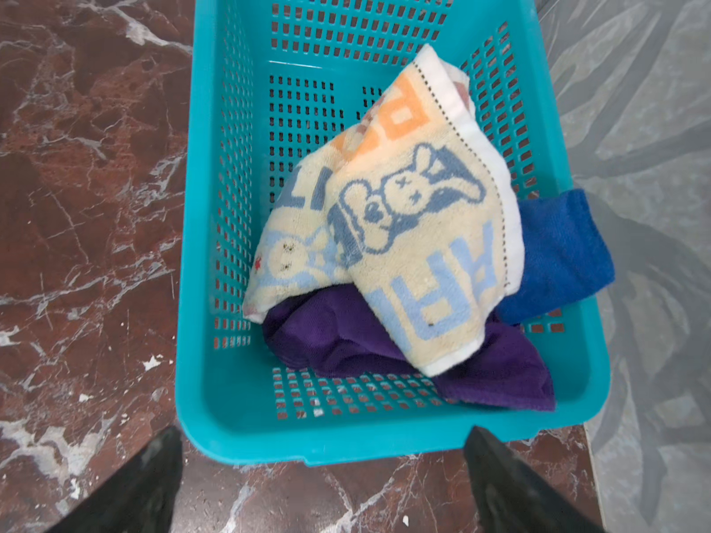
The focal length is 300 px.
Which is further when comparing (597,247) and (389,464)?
(389,464)

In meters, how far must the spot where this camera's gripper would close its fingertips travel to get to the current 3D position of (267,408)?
0.09

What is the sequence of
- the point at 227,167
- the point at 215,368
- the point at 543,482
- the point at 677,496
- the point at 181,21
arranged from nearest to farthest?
the point at 543,482, the point at 215,368, the point at 227,167, the point at 181,21, the point at 677,496

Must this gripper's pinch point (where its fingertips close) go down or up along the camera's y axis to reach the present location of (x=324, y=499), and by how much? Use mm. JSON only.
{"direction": "down", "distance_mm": 126}

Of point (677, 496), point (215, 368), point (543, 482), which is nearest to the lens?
point (543, 482)

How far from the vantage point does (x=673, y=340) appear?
0.33 metres

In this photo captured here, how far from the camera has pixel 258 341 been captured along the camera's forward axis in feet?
0.80

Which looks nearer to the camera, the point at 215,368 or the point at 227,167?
the point at 215,368

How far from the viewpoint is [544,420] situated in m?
0.19

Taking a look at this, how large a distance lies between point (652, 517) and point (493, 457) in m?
0.41

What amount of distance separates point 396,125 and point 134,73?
25.4 centimetres

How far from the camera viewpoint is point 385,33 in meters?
0.30

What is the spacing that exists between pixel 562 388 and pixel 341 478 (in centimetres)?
17.6

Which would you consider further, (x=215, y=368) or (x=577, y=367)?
(x=577, y=367)

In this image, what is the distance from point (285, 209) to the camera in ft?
0.73

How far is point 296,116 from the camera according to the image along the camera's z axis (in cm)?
29.8

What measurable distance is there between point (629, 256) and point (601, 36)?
23.4cm

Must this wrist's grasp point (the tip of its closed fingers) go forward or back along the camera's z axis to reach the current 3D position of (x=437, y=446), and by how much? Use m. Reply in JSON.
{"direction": "forward", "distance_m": 0.076}

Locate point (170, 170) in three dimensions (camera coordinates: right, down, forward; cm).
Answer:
(-16.8, -8.1, 25.5)

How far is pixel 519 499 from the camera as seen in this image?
2.87 inches

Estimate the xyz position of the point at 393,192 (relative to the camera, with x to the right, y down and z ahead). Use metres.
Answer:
(0.023, -0.046, 0.204)

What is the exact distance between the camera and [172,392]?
0.22 m

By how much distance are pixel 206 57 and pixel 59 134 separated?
0.582 ft

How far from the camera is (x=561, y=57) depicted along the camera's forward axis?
0.42 meters

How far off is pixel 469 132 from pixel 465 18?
16.5cm

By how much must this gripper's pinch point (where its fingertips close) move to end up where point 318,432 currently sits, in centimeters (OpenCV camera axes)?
(-0.7, 2.9, 5.9)

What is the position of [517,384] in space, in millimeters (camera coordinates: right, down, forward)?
(92, 64, 185)
